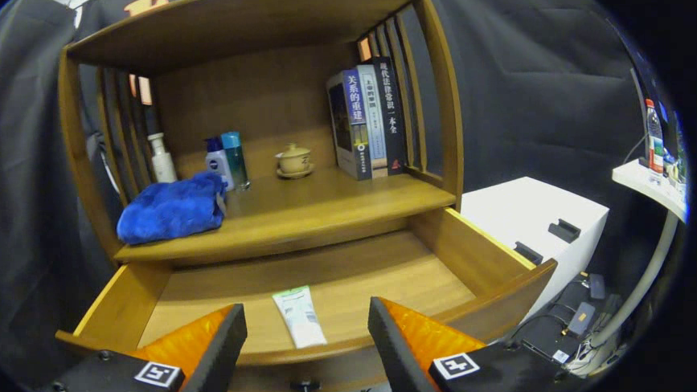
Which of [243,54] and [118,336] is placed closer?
[118,336]

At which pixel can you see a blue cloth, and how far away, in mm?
(171,209), 325 mm

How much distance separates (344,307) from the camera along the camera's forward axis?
13.19 inches

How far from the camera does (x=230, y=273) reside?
0.41 m

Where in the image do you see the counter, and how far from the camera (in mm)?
(313,211), 406 mm

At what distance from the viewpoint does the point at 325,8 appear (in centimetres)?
34.2

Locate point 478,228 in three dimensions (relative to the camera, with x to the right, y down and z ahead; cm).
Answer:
(18.0, 4.9, 32.7)

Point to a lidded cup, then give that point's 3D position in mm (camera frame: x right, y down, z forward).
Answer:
(293, 159), at (-122, -95, 580)

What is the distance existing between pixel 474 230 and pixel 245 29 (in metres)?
0.55

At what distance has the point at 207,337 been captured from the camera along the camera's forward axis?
91mm

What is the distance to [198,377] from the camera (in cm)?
5.9

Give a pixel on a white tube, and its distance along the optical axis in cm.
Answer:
(298, 316), 30.9 cm

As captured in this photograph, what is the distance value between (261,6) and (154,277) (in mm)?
556

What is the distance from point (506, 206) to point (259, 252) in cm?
65.0

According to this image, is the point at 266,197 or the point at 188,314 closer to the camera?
the point at 188,314

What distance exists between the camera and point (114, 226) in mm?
295

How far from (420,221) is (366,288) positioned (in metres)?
0.18

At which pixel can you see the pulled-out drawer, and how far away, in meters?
(338, 286), 0.378 meters

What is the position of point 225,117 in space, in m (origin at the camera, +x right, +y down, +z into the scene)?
(-0.301, -0.230, 0.582)

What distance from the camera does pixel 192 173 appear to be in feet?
1.97

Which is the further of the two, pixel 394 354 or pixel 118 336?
pixel 118 336

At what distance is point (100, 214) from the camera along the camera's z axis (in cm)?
26.8
